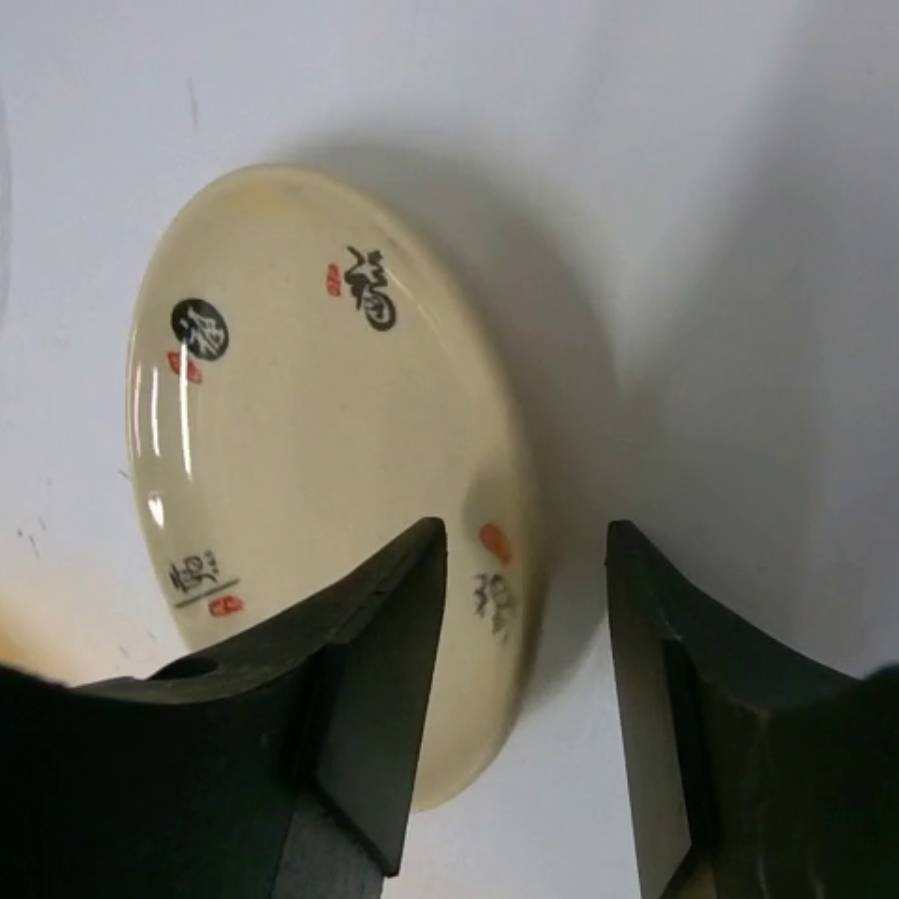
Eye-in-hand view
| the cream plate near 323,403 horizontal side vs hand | left |
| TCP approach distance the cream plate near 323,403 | 3.7 centimeters |
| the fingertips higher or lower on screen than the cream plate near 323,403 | lower |
